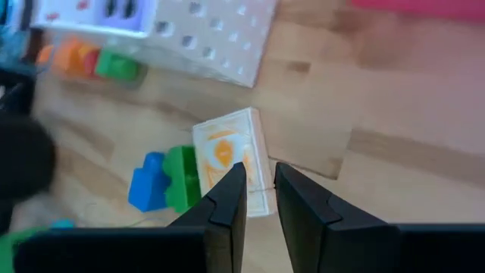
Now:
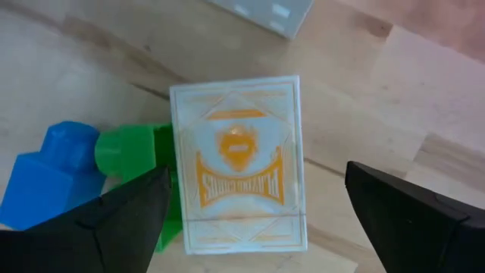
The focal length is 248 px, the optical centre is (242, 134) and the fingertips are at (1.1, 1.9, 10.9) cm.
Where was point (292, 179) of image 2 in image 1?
[254, 168]
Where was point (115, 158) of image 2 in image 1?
[169, 166]
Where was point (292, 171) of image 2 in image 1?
[253, 163]
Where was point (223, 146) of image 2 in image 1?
[217, 153]
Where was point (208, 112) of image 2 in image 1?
[208, 136]
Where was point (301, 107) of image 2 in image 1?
[253, 125]
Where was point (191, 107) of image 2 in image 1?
[201, 134]
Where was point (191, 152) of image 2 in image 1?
[203, 159]
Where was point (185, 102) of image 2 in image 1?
[198, 132]
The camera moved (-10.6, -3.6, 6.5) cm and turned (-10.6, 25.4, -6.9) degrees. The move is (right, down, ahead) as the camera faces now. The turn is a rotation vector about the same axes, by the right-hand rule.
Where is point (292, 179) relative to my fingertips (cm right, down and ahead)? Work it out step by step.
Match in image 1: (254, 168)
Lens distortion: small
Corrected for the turn = (254, 168) rotated by (10.6, -25.4, 6.9) degrees = (137, 116)
Parallax in x = 137 - 292 = -155 px
Pixels from centre = 137 - 242 = -105 px
Depth = (focal length · move right - pixels from centre · move ahead) / parallax = (248 · (-10.6) - (-105) · 6.5) / (-155) = (-2628.8 - (-682.5)) / (-155) = -1946.3 / (-155) = 12.6 cm
Right of the camera = (x - centre x) · depth / focal length = (292 - 242) · 12.6 / 248 = 2.5 cm
Down from the camera = (y - centre y) · depth / focal length = (179 - 134) · 12.6 / 248 = 2.3 cm
Offset = (right, down, depth) - fingertips = (2.5, 2.3, 12.6) - (1.1, 1.9, 10.9) = (1.4, 0.4, 1.7) cm
If I closed now, would that point be between the fingertips? maybe
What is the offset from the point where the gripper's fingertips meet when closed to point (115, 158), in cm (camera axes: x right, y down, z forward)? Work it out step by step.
Match in image 1: (169, 166)
Lens distortion: small
Corrected for the turn = (169, 166) rotated by (10.6, -25.4, 6.9) degrees = (19, 102)
Parallax in x = 19 - 115 = -96 px
Pixels from centre = 19 - 242 = -223 px
Depth = (focal length · move right - pixels from centre · move ahead) / parallax = (248 · (-10.6) - (-223) · 6.5) / (-96) = (-2628.8 - (-1449.5)) / (-96) = -1179.3 / (-96) = 12.3 cm
Right of the camera = (x - centre x) · depth / focal length = (115 - 242) · 12.3 / 248 = -6.3 cm
Down from the camera = (y - centre y) · depth / focal length = (158 - 134) · 12.3 / 248 = 1.2 cm
Offset = (right, down, depth) - fingertips = (-6.3, 1.2, 12.3) - (1.1, 1.9, 10.9) = (-7.4, -0.7, 1.4) cm
If I closed now, would that point be between the fingertips? no
